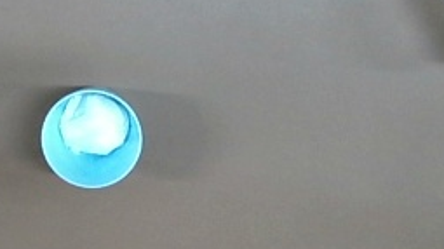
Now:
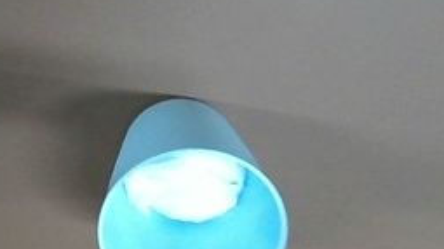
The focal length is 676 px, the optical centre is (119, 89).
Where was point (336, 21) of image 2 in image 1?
[174, 34]
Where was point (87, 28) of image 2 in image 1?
[36, 51]
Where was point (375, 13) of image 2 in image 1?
[194, 27]
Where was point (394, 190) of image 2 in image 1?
[229, 134]
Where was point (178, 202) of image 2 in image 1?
[97, 148]
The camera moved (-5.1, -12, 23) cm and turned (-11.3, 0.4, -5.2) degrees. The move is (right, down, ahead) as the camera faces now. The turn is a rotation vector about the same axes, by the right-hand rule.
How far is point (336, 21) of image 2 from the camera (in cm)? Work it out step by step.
In image 1: (174, 34)
Lens distortion: small
With the camera's turn undone = (174, 34) rotated by (11.3, -0.4, 5.2) degrees = (182, -99)
Parallax in x = 182 − 336 = -154 px
Pixels from centre = 182 − 119 = 63 px
Depth = (focal length × move right − pixels from centre × move ahead) ÷ parallax = (676 × (-5.1) − 63 × 23) ÷ (-154) = (-3447.6 − 1449) ÷ (-154) = -4896.6 ÷ (-154) = 31.8 cm
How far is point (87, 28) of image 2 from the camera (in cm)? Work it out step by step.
In image 1: (36, 51)
Lens distortion: small
With the camera's turn undone = (36, 51) rotated by (11.3, -0.4, 5.2) degrees = (39, -94)
Parallax in y = -94 − 28 = -122 px
Pixels from centre = -94 − 89 = -183 px
Depth = (focal length × move down − pixels from centre × move ahead) ÷ parallax = (676 × (-12) − (-183) × 23) ÷ (-122) = (-8112 − (-4209)) ÷ (-122) = -3903 ÷ (-122) = 32.0 cm
